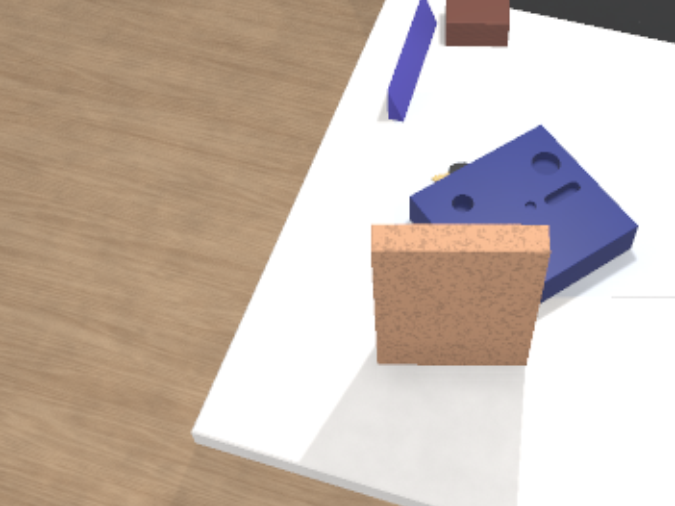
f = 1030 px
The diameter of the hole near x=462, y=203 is 2.2 cm.
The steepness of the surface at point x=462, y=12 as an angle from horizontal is 1 degree.
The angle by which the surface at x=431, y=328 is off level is 90 degrees.
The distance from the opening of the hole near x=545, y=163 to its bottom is 1.3 cm.
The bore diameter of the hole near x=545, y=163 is 3.0 cm.
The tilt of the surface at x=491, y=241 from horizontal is 2 degrees.
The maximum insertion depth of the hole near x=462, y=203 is 1.8 cm.
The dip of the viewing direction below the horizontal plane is 57 degrees.
